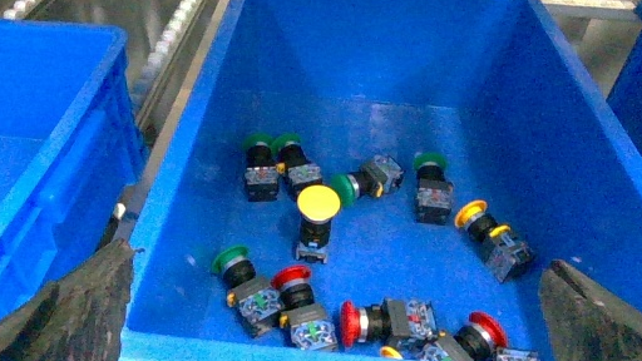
Prompt: if the fingers only open to 2 centimeters, is the yellow button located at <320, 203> narrow enough for them? Answer yes or no.
Response: no

Prompt: Relative position in the image: is the crate located at <16, 147> right or left of the yellow button?
Response: left

Prompt: Which way does the yellow button have to go in the picture to reach the crate located at <16, 147>? Up or down?
Response: up

